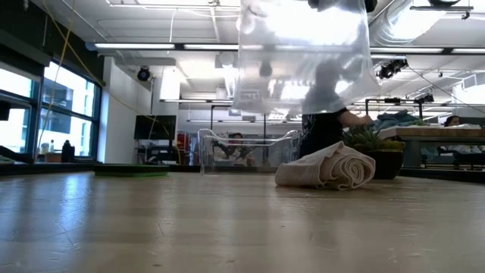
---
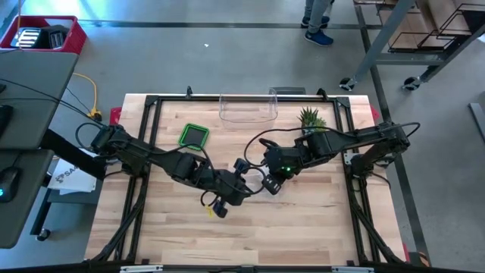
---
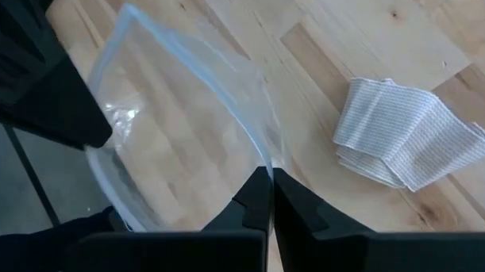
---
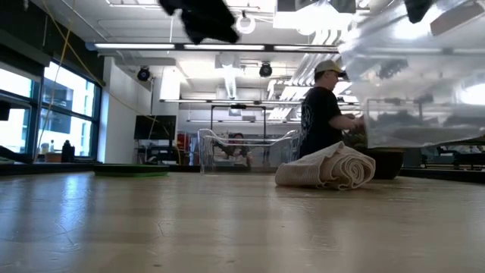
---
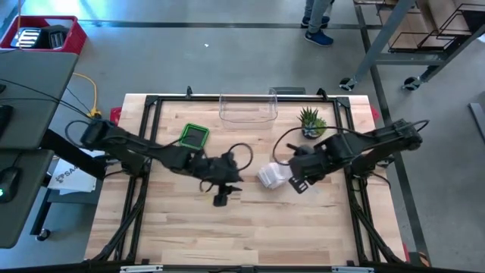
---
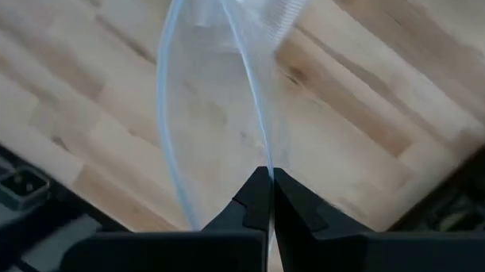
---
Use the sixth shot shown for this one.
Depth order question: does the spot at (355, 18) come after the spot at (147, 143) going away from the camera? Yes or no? no
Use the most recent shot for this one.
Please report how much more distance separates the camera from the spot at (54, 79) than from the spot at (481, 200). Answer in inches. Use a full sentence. The distance from the camera to the spot at (54, 79) exceeds that to the spot at (481, 200) by 2.9 inches.
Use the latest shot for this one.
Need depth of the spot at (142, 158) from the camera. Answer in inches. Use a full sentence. Along the camera's viewing axis, the spot at (142, 158) is 13.7 inches out.
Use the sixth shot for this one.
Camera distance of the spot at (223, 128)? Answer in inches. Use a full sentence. The camera's distance to the spot at (223, 128) comes out to 12.7 inches.
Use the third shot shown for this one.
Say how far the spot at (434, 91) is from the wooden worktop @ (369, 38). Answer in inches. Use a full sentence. The segment joining the spot at (434, 91) and the wooden worktop @ (369, 38) has a length of 3.5 inches.
